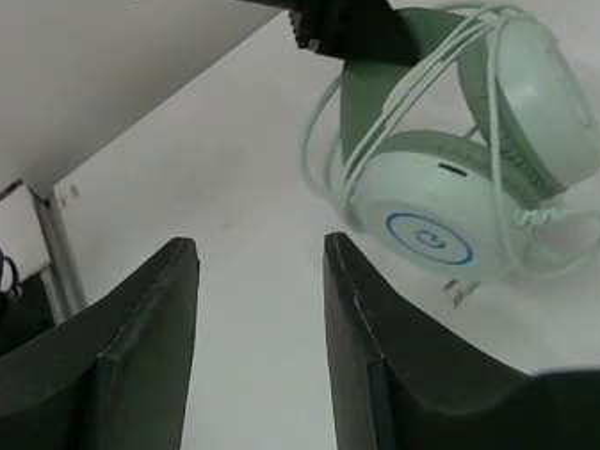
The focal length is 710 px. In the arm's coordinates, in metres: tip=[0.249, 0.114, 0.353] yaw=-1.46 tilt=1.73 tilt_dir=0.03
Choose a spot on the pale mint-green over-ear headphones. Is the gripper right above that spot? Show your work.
Pale mint-green over-ear headphones: pixel (456, 205)
Going straight down, the gripper lands: below the picture
Offset right in the picture: about 0.025 m
Offset up in the picture: about 0.160 m
Picture right, in the arm's axes = (cos(yaw), sin(yaw)) = (cos(-1.46), sin(-1.46)) = (0.111, -0.994)
Picture up, in the arm's axes = (-sin(yaw), cos(yaw)) = (0.994, 0.111)
Move = offset right * picture right + offset up * picture up = 0.025 * (0.111, -0.994) + 0.160 * (0.994, 0.111) = (0.162, -0.007) m
Goal = tip + move = (0.249, 0.114) + (0.162, -0.007) = (0.411, 0.107) m
Distance to move = sqrt(0.162^2 + (-0.007)^2) = 0.162 m
Lined up (within 0.02 m)? 0.162 >= 0.02, so no
